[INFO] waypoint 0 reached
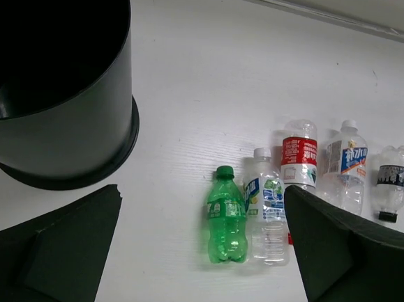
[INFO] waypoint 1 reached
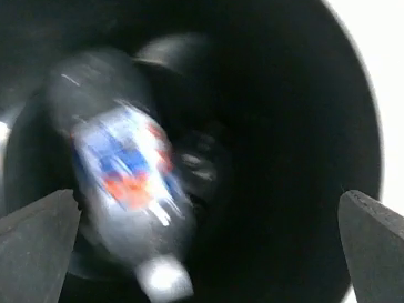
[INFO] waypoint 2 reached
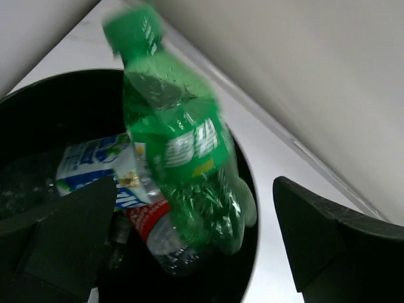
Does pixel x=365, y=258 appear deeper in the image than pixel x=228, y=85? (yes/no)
no

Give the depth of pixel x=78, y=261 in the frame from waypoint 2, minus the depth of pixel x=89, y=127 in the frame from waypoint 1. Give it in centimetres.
-21.9 centimetres

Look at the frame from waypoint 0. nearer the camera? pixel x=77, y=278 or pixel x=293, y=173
pixel x=77, y=278

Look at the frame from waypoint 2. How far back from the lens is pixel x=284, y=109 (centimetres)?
around 61.3 centimetres

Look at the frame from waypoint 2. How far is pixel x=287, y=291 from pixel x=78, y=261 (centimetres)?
around 57.0 centimetres

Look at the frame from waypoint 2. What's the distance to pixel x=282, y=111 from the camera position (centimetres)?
around 62.2 centimetres

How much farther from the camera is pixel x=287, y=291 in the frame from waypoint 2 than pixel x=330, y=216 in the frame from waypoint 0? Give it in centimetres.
46.2 centimetres

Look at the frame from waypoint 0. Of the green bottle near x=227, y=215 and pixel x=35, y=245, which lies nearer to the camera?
pixel x=35, y=245

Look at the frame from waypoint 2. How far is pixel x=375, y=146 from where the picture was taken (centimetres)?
around 58.2 centimetres

